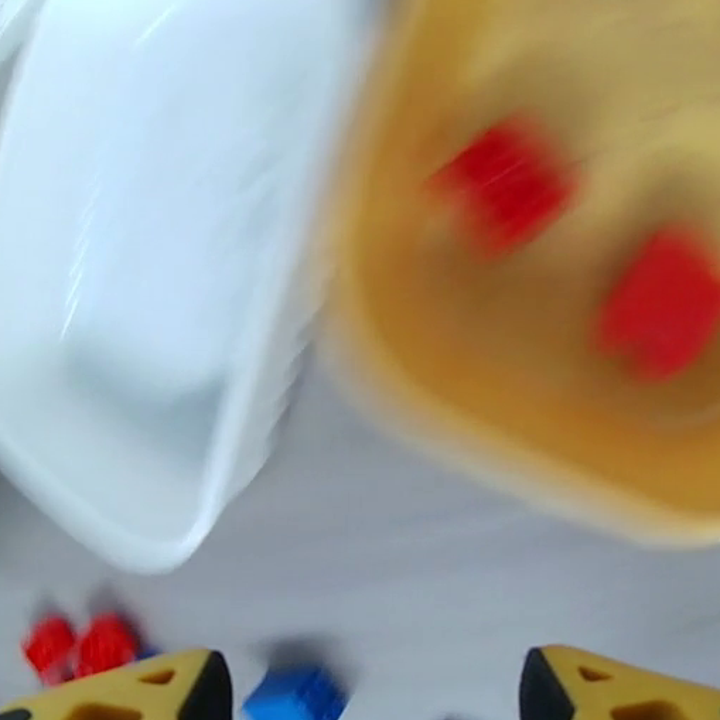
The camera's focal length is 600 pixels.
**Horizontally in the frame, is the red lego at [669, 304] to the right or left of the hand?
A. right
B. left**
A

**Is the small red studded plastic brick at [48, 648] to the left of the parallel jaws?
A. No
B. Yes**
B

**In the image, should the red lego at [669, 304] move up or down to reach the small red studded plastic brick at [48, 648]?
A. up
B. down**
B

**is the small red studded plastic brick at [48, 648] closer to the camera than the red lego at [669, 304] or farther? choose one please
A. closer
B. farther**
B

